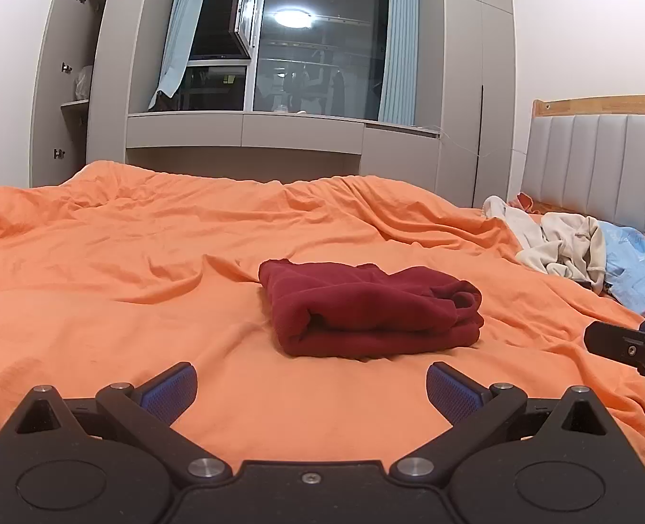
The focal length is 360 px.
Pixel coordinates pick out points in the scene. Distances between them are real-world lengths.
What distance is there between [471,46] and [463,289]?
6.964 ft

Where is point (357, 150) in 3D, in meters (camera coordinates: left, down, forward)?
(-0.196, -0.616, 1.897)

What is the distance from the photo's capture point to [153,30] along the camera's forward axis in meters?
1.725

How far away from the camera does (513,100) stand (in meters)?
1.883

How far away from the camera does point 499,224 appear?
0.928 meters

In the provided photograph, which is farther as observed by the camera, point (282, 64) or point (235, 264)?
point (282, 64)

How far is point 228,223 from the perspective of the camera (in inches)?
36.62

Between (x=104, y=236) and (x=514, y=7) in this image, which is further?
(x=514, y=7)

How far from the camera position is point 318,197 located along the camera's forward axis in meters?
1.058

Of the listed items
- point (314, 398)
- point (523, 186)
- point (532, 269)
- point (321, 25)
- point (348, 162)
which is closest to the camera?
point (314, 398)

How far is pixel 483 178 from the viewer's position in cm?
200.2

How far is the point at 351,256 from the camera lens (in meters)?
0.737

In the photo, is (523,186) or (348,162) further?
(348,162)

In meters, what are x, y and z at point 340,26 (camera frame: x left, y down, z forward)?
(-0.160, -1.955, 2.481)

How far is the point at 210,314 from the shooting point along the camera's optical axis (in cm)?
43.7

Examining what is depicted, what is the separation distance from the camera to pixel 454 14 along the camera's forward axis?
1717mm

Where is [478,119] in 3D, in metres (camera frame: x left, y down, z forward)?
(-0.954, -0.879, 1.905)

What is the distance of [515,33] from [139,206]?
2.441m

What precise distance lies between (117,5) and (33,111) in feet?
2.642

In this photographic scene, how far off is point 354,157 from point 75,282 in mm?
1726

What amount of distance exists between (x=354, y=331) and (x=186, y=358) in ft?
0.466

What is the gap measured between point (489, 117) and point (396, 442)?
87.63 inches

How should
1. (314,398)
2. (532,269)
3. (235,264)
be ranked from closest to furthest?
(314,398) → (235,264) → (532,269)
